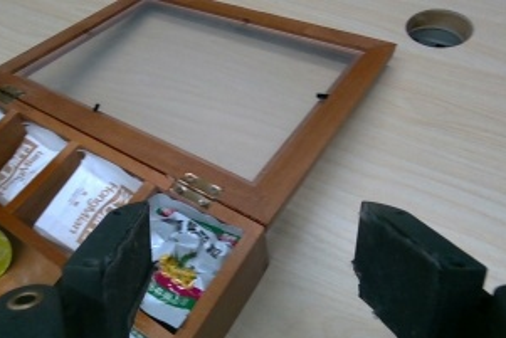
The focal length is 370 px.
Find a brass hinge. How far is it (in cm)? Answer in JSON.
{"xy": [192, 187], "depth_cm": 19.1}
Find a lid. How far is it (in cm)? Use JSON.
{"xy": [217, 88], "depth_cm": 29.9}
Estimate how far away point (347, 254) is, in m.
0.21
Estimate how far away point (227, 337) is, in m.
0.20
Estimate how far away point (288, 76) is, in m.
0.29
